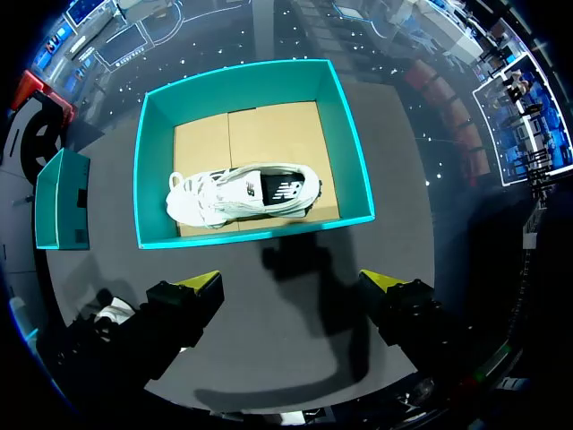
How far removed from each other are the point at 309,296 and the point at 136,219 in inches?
14.27

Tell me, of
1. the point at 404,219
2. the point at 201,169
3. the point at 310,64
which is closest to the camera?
the point at 310,64

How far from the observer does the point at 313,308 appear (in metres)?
0.372

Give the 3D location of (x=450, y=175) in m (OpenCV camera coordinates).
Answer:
(0.507, -0.099, 0.438)

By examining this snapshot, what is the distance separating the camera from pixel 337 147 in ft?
1.111

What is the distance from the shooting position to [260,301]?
0.366 m

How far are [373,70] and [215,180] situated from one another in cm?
57.2

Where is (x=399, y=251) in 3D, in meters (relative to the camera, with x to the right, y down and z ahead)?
(0.265, 0.109, 0.399)

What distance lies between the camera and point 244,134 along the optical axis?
0.389 m

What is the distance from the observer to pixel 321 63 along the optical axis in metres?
0.281

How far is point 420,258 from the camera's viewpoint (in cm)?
40.2

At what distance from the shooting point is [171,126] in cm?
36.3

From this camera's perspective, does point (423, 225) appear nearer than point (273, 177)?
No

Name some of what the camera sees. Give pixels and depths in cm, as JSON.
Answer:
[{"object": "white shoe", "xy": [237, 193], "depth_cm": 27.5}, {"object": "shoebox", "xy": [351, 157], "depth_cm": 28.6}]

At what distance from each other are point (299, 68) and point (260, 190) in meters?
0.246

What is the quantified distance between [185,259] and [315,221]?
295mm

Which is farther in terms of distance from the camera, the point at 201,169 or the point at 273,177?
the point at 201,169

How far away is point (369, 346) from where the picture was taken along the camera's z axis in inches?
14.51
